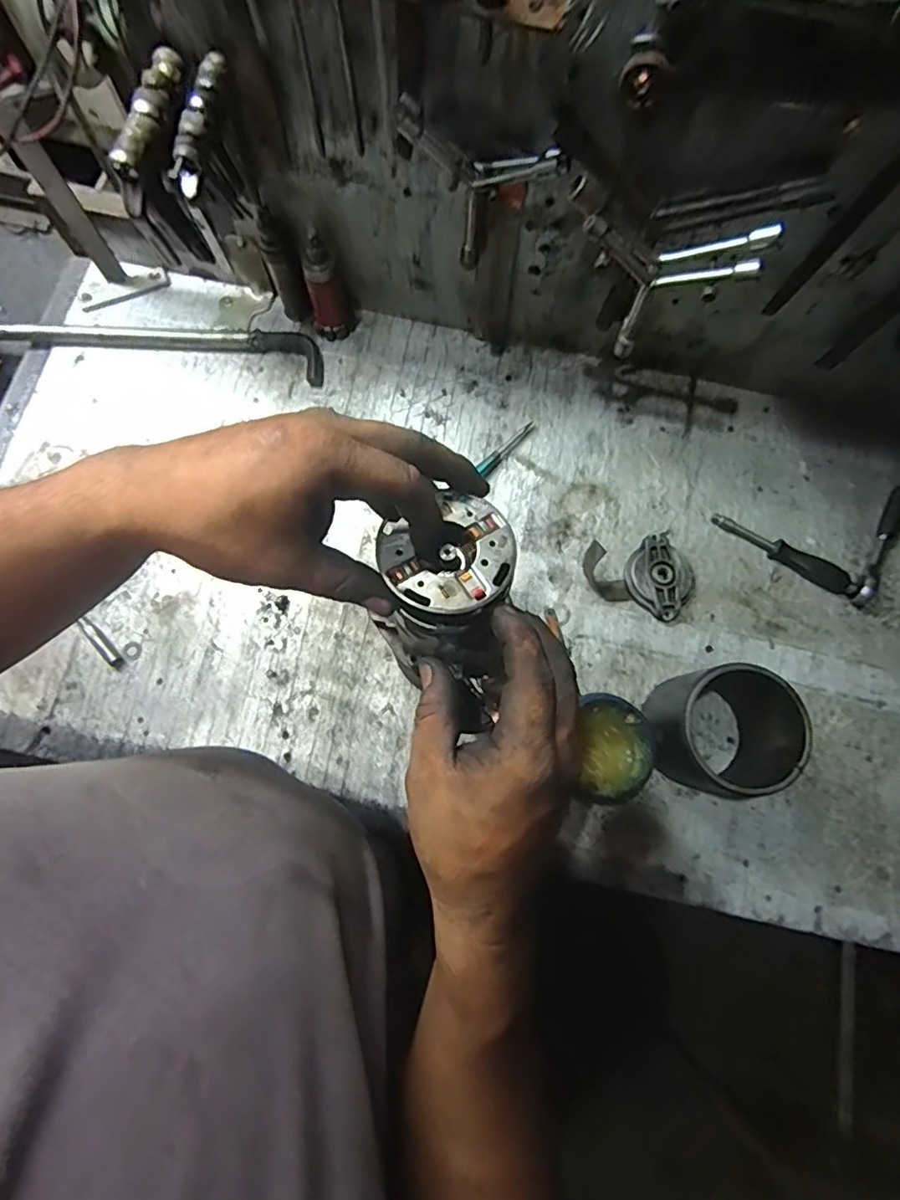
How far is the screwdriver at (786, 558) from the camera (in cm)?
63.4
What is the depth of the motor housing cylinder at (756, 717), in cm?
54.4
